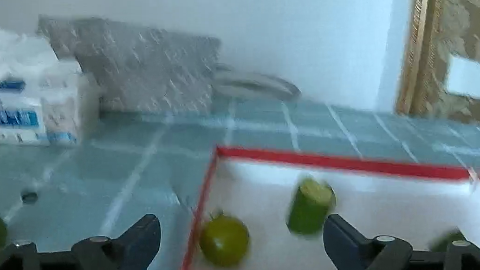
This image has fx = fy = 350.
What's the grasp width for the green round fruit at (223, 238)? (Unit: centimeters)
3.4 centimeters
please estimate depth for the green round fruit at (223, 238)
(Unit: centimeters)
22.5 centimeters
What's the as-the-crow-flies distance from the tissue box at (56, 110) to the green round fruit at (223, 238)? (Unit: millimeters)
264 millimeters
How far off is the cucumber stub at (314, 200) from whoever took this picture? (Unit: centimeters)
26.4 centimeters
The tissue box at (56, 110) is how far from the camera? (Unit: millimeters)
361 millimeters
